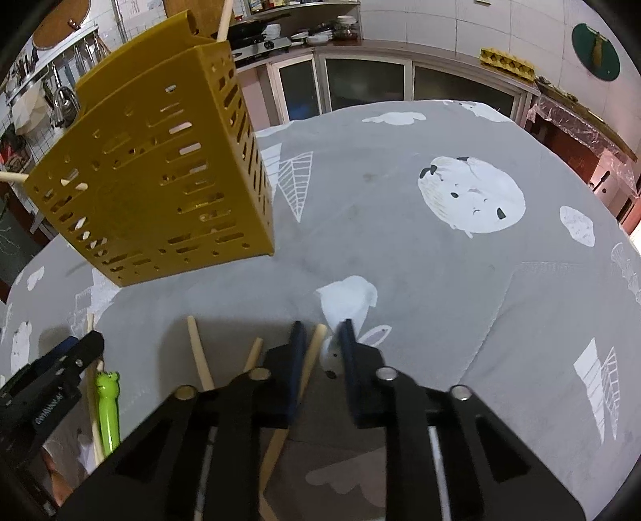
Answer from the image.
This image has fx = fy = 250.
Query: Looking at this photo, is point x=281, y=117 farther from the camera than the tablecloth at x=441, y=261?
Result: yes
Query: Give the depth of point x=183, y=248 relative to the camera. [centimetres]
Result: Point x=183, y=248 sits about 14.3 cm away.
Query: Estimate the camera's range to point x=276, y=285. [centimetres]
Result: 14.5 cm.
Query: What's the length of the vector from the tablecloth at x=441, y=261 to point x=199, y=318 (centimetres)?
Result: My estimate is 15.3 cm.
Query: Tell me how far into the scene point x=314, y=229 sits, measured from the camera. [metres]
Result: Close to 0.165 m.
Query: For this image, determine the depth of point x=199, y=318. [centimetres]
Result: The camera is 13.7 cm from point x=199, y=318.
